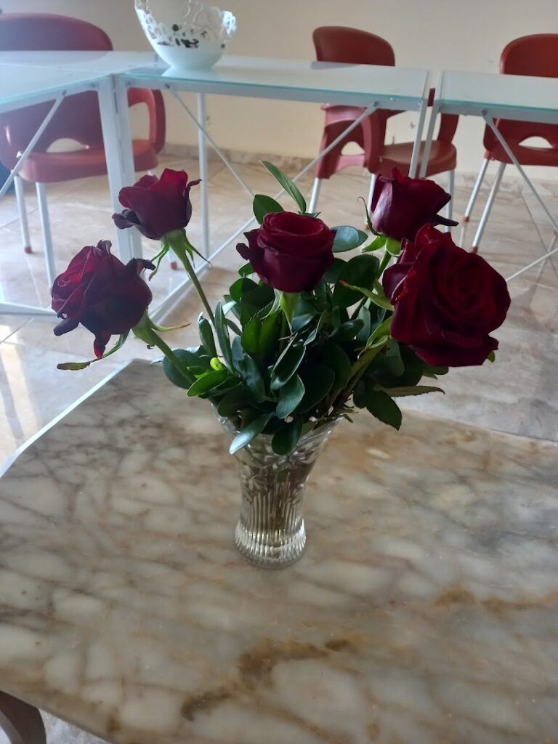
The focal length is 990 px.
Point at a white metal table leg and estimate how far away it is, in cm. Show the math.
Location: (119, 155)
Edge pixels: (110, 75), (128, 260)
Apparent size = √((128 - 110)² + (260 - 75)²) = 186 px
True size ≈ 53.6 cm
Distance from the camera = focal length × true size / apparent size = 990 × 53.6 / 186 = 285.3 cm
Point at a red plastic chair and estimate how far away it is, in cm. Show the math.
Location: (375, 121)
Edge pixels: (323, 26), (450, 216)
Apparent size = √((450 - 323)² + (216 - 26)²) = 229 px
True size ≈ 80.8 cm
Distance from the camera = focal length × true size / apparent size = 990 × 80.8 / 229 = 349.3 cm
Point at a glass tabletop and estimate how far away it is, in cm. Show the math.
Location: (292, 80)
Edge pixels: (127, 73), (424, 86)
Apparent size = √((424 - 127)² + (86 - 73)²) = 297 px
True size ≈ 83.3 cm
Distance from the camera = focal length × true size / apparent size = 990 × 83.3 / 297 = 277.7 cm
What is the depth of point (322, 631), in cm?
164.9
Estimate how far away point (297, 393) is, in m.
1.51
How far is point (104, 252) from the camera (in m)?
1.47
